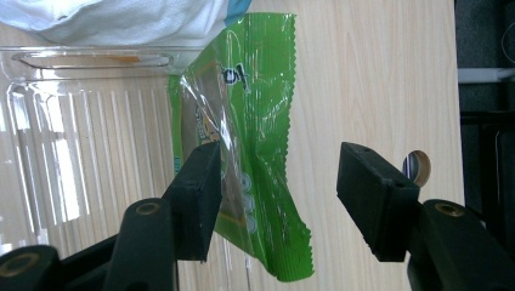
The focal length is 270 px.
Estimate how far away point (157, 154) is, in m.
0.231
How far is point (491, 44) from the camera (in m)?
1.231
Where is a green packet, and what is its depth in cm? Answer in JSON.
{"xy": [231, 92], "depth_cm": 11.4}
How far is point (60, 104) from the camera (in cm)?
20.7
